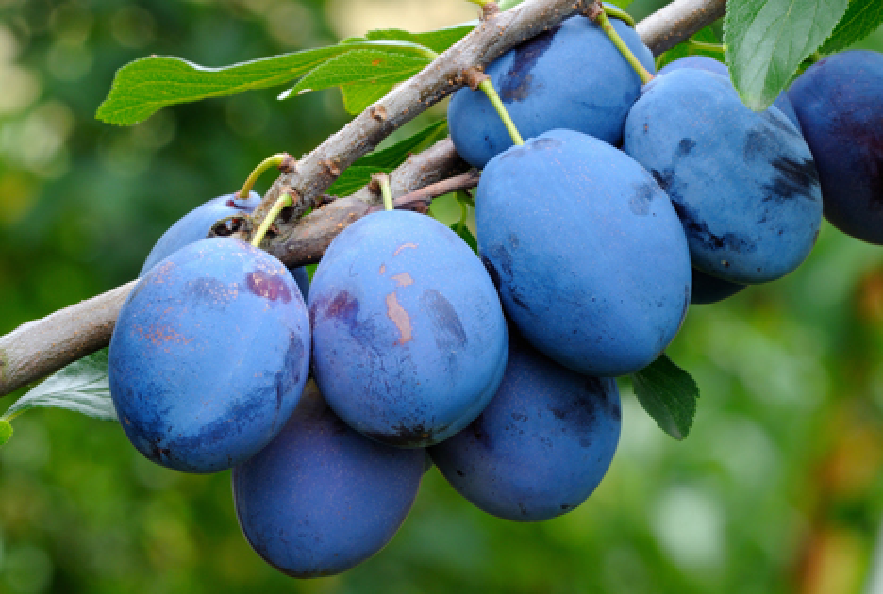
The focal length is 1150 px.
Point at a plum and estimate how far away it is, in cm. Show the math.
Pixel: (583, 251)
Edge pixels: (523, 146), (648, 363)
Size in the image = sqrt((648 - 523)^2 + (363 - 146)^2) = 250 px
True size ≈ 4.5 cm
Depth = focal length * true size / size in the image = 1150 * 4.5 / 250 = 20.7 cm
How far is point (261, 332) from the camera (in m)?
0.196
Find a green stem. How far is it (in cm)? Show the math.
Pixel: (623, 48)
Edge pixels: (599, 16), (648, 82)
Size in the image = sqrt((648 - 599)^2 + (82 - 16)^2) = 82 px
True size ≈ 1.6 cm
Depth = focal length * true size / size in the image = 1150 * 1.6 / 82 = 22.4 cm
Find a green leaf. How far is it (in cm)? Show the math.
Pixel: (214, 82)
Edge pixels: (104, 100), (425, 48)
Size in the image = sqrt((425 - 104)^2 + (100 - 48)^2) = 325 px
True size ≈ 7.0 cm
Depth = focal length * true size / size in the image = 1150 * 7.0 / 325 = 24.8 cm
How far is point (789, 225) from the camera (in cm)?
21.9
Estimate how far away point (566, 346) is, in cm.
21.1
